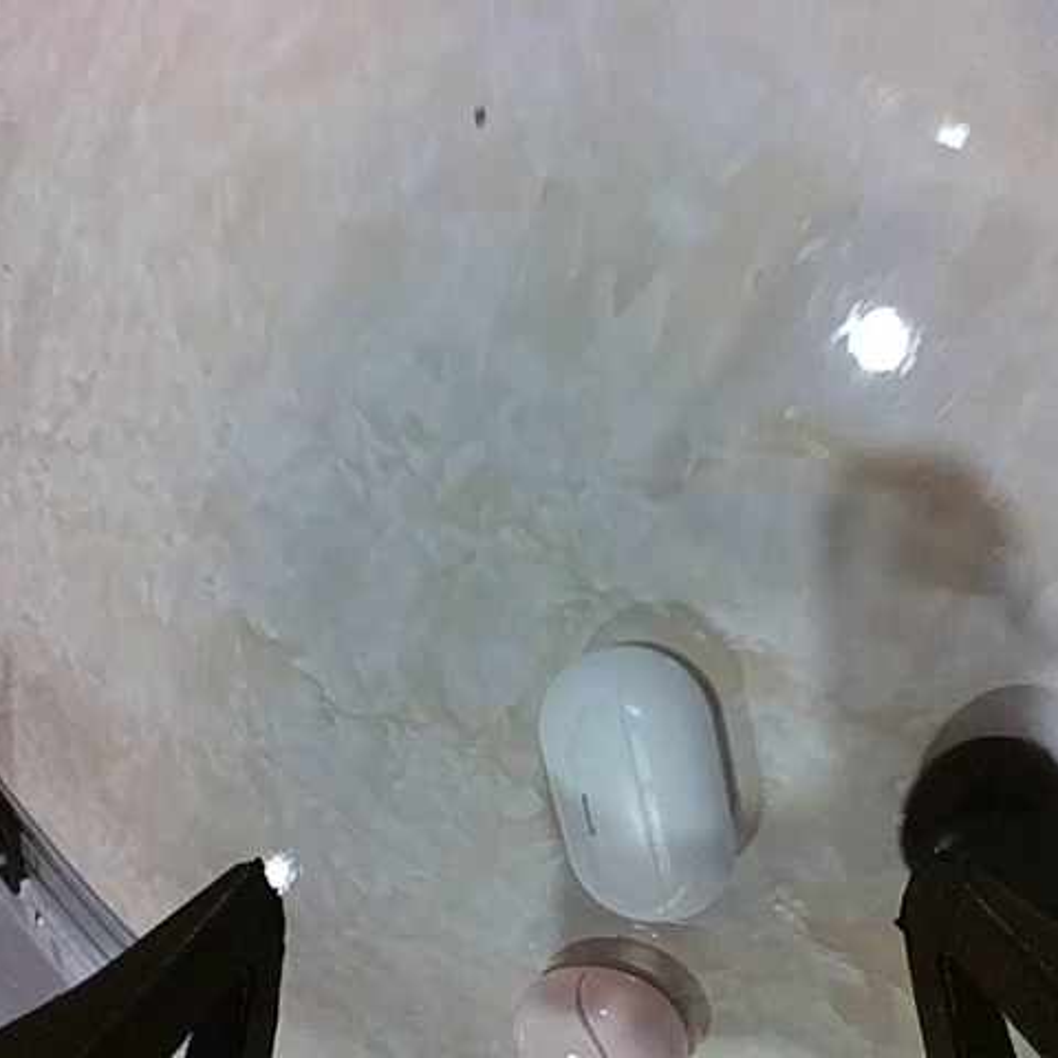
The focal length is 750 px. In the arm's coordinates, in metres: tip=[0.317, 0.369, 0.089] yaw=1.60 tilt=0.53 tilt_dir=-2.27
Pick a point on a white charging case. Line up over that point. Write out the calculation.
White charging case: at (629, 737)
Where the gripper would land: (732, 725)
Offset right in the image: about -0.019 m
Offset up in the image: about 0.002 m
Image right, in the arm's axes = (cos(yaw), sin(yaw)) = (cos(1.60), sin(1.60)) = (-0.029, 1.000)
Image up, in the arm's axes = (-sin(yaw), cos(yaw)) = (-1.000, -0.029)
Move = offset right * image right + offset up * image up = -0.019 * (-0.029, 1.000) + 0.002 * (-1.000, -0.029) = (-0.001, -0.019) m
New position = tip + move = (0.317, 0.369) + (-0.001, -0.019) = (0.316, 0.350) m
Length of the move = sqrt((-0.001)^2 + (-0.019)^2) = 0.019 m
Lined up already (within 0.02 m)? 0.019 < 0.02, so yes
